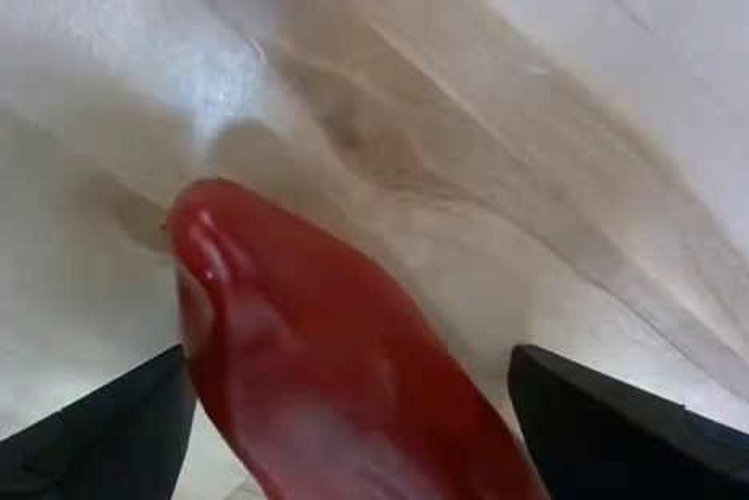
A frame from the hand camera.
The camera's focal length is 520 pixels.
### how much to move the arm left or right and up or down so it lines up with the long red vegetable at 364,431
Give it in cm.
0.2 centimetres left, then 0.3 centimetres down.

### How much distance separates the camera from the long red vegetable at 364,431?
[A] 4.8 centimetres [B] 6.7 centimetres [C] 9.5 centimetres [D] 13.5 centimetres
C

